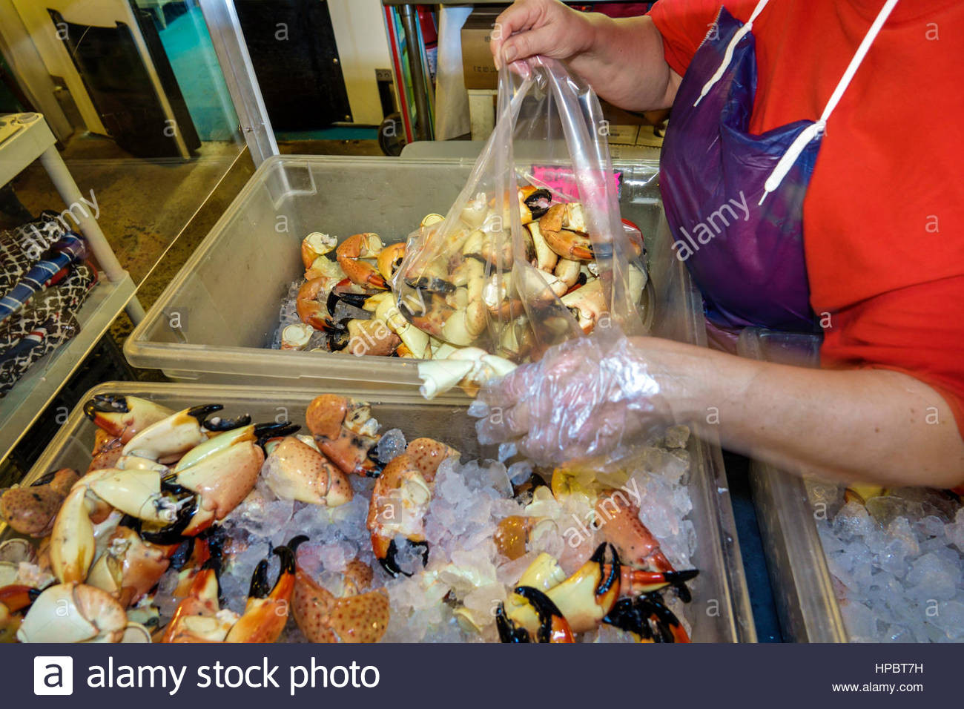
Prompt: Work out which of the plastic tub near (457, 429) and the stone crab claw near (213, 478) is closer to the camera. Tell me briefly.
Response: Looks like the stone crab claw.

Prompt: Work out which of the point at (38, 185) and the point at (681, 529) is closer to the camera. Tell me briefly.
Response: Looks like the point at (681, 529).

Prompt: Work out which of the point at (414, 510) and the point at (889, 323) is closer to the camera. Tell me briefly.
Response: Looks like the point at (889, 323).

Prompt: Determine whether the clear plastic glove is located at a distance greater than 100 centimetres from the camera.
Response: No

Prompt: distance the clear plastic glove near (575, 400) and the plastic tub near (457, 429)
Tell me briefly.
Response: roughly 14.2 centimetres

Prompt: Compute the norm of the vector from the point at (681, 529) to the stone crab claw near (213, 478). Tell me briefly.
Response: That's roughly 36.1 centimetres.

